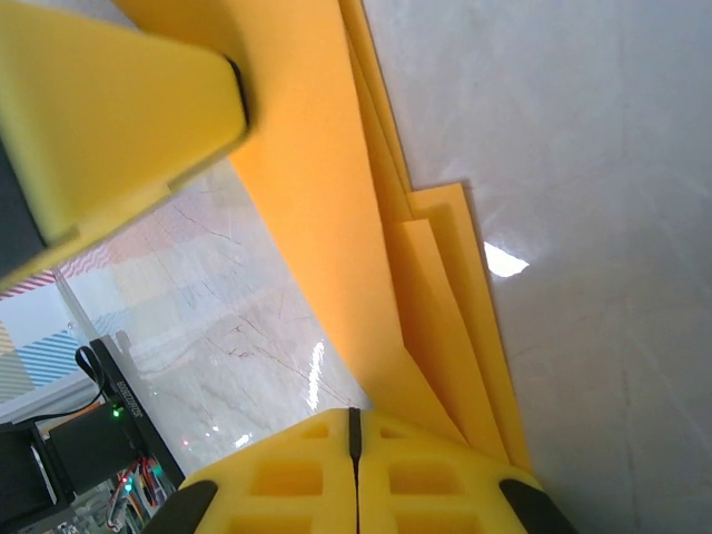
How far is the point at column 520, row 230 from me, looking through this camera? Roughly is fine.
5 centimeters

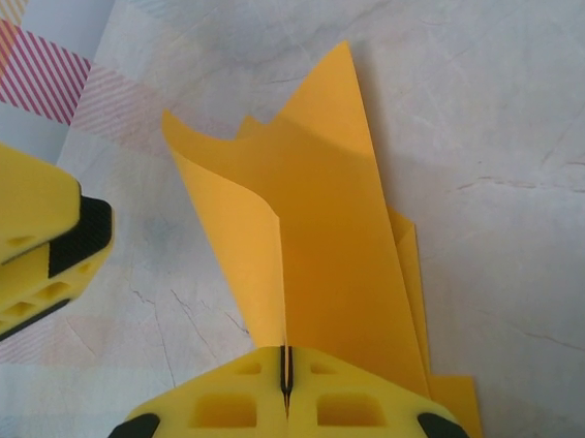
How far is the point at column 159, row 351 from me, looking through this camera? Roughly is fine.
17 centimeters

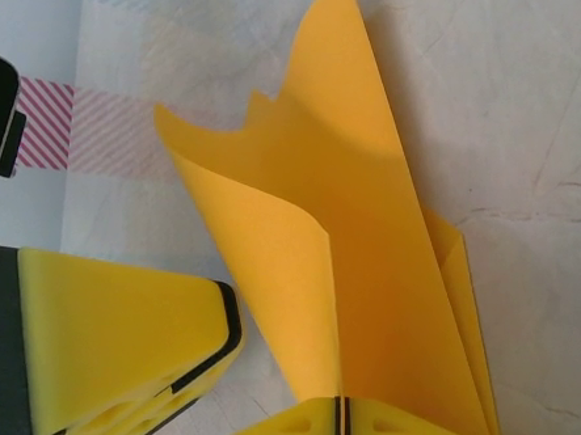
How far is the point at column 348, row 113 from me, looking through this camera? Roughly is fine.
11 centimeters

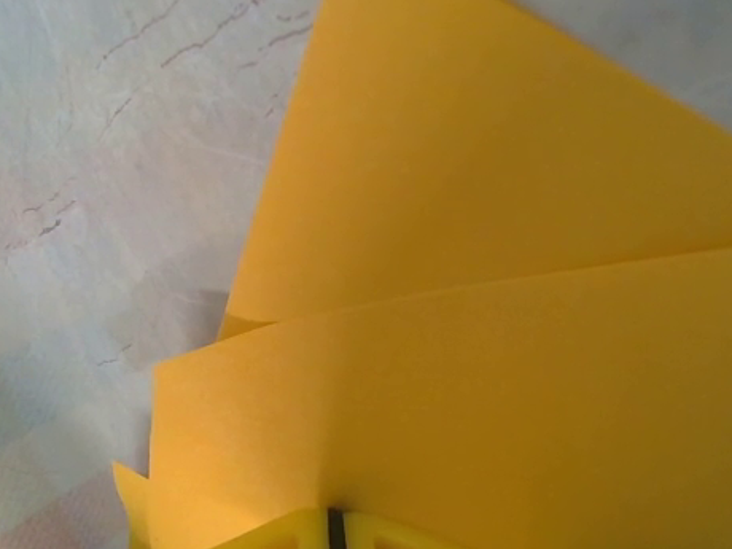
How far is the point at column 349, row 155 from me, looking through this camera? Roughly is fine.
6 centimeters

